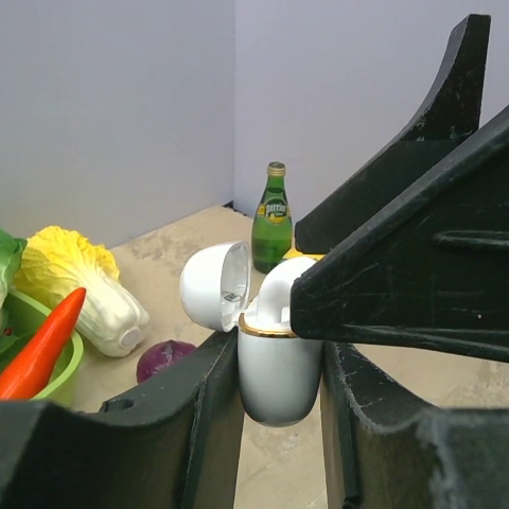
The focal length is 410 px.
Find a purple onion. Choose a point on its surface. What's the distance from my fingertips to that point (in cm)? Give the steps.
Where the fingertips would meet: at (283, 326), depth ≈ 14.8 cm
Purple onion: at (164, 354), depth ≈ 46.0 cm
Forward = object depth − fingertip depth = 46.0 − 14.8 = 31.2 cm
Right of the fingertips ≈ -15.0 cm
Down from the fingertips ≈ 8.4 cm
Straight-line distance = √(forward² + right² + down²) = √(31.2² + (-15.0)² + 8.4²) = 35.6 cm
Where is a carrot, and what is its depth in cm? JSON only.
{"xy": [25, 376], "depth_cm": 38.9}
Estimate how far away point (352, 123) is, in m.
0.718
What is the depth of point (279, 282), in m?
0.102
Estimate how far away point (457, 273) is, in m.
0.085
